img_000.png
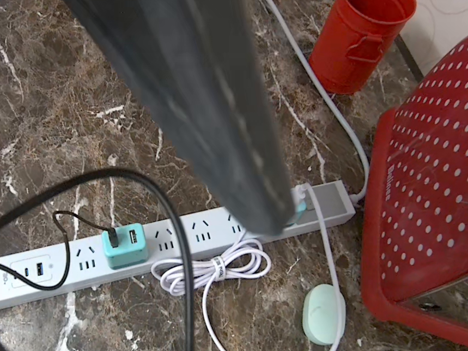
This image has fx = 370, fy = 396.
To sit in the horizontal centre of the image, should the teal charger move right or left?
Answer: Right.
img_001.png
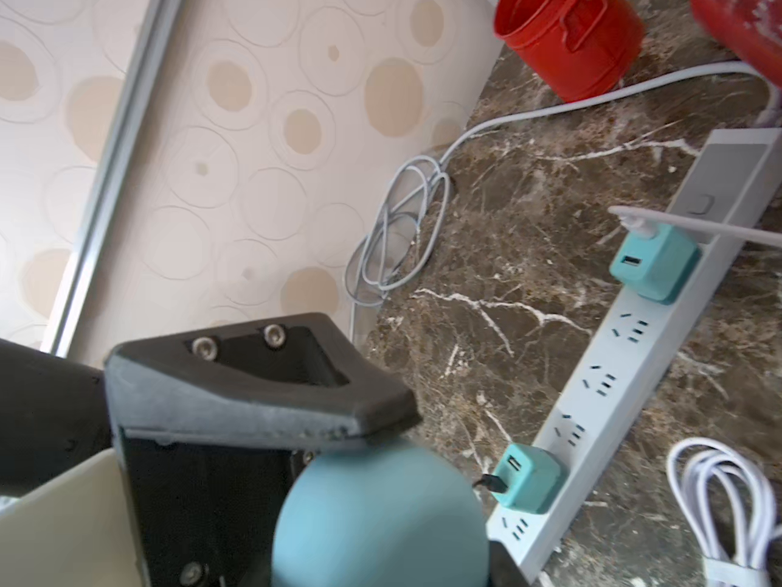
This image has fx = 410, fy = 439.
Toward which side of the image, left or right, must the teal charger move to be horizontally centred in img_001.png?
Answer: Left.
